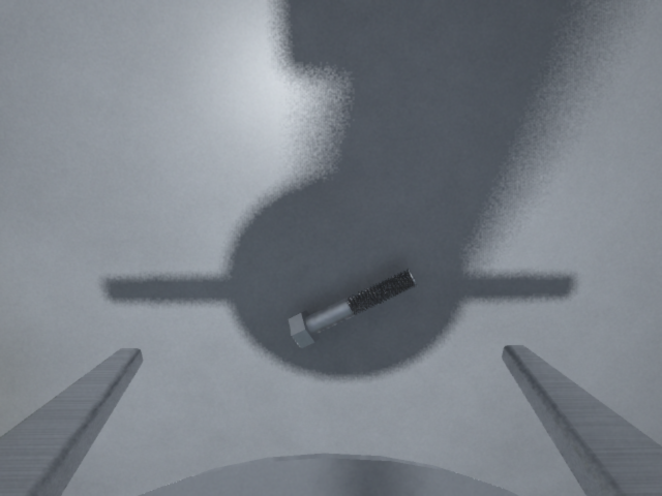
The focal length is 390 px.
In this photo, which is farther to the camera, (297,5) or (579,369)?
(579,369)

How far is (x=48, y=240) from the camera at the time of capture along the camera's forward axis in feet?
0.474

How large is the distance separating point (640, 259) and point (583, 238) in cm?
2.7

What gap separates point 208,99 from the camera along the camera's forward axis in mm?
125

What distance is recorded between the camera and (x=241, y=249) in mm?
148

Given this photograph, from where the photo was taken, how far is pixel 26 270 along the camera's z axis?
0.491 feet

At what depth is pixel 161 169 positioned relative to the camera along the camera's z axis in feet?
0.440

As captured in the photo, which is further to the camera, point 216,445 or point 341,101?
point 216,445

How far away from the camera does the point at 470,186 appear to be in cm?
13.9

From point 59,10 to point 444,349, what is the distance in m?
0.179

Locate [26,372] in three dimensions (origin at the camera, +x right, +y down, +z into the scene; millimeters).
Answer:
(-133, 54, 172)

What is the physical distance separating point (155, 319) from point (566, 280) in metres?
0.166

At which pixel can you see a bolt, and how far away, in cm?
[347,308], 14.9 cm

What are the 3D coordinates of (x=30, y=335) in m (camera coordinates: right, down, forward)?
(-0.124, 0.036, 0.163)

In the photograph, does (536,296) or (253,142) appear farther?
(536,296)

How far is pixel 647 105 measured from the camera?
12.8 cm

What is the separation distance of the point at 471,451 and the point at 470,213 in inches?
5.19

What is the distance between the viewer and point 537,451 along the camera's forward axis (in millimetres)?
203
